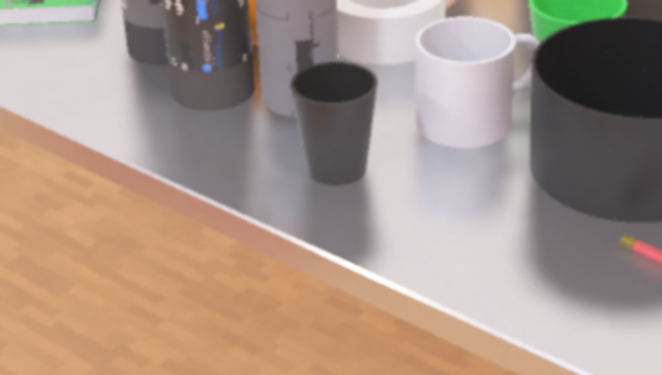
What depth does the camera see the spot at (x=177, y=69) at? Answer in feet. Leave out the unit.
4.2
What is the distance between the camera and the spot at (x=457, y=8)? Answer in feet. Leave out the unit.
4.7
Compute the depth of the spot at (x=518, y=325) in camera coordinates. Answer in feet. Leave out the unit.
3.4
Say the depth of the spot at (x=271, y=94). Answer in feet. Leave out the unit.
4.1
